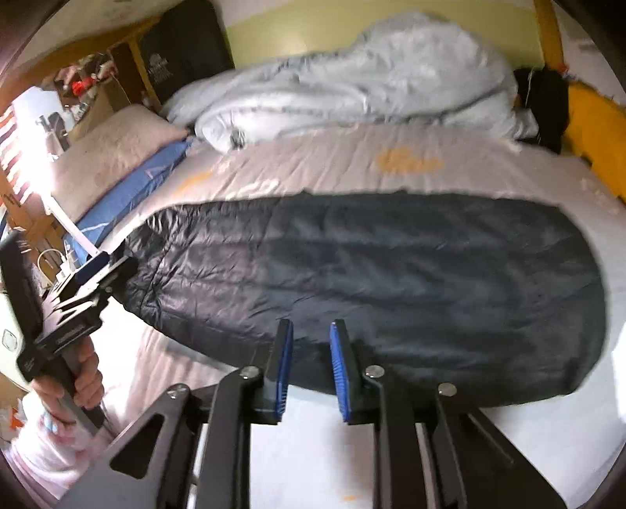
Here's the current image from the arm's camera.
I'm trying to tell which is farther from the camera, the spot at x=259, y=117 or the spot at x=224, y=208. spot at x=259, y=117
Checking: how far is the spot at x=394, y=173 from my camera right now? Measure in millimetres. 398
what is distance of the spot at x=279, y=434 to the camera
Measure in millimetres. 172
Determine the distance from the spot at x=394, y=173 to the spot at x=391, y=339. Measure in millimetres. 352
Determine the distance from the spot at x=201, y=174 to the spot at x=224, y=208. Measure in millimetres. 508
